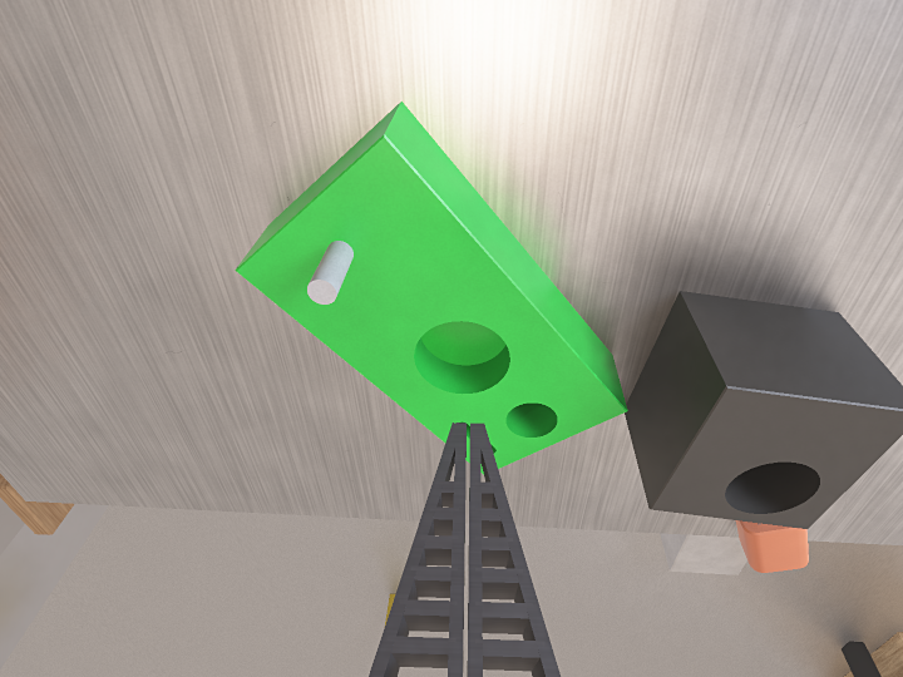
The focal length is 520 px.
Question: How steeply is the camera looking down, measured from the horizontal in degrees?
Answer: 51

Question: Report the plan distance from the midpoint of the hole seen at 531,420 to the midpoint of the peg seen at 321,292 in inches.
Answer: 3.8

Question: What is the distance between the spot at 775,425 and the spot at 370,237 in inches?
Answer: 5.5

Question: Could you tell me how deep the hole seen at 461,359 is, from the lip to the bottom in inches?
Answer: 0.6

